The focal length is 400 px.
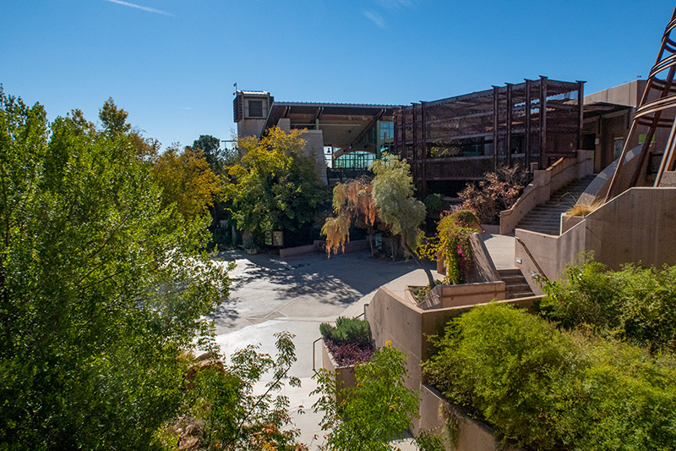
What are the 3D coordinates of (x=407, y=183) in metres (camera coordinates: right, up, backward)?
(3.33, 2.02, -19.12)

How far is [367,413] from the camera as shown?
192 inches

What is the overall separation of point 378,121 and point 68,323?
36.2 meters

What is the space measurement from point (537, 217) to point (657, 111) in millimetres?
6770

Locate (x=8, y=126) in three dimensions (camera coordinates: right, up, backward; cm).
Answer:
(-406, 121, -493)

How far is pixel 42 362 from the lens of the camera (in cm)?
368

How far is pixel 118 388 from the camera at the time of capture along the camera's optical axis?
385cm

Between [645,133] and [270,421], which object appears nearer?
[270,421]

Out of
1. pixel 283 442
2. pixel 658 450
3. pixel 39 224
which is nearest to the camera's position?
pixel 658 450

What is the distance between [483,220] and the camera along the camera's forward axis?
20125 mm

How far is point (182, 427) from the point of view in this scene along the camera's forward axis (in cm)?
640

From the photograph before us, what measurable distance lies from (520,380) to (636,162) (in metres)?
12.7

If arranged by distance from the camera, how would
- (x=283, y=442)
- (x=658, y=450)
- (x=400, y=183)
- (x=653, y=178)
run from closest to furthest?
1. (x=658, y=450)
2. (x=283, y=442)
3. (x=653, y=178)
4. (x=400, y=183)

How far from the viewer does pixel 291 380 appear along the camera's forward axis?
6.09m

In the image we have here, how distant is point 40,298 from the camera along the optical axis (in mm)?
3824

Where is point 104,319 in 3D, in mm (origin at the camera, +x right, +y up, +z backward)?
(-2621, -1052, -4496)

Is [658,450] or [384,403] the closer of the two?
[658,450]

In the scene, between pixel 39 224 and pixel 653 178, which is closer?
pixel 39 224

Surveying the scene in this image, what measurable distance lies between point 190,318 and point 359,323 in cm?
692

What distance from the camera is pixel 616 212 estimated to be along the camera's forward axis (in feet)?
28.8

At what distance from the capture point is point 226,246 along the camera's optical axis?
3180cm

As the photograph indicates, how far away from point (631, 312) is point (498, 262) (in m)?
6.53

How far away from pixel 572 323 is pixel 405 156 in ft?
72.0
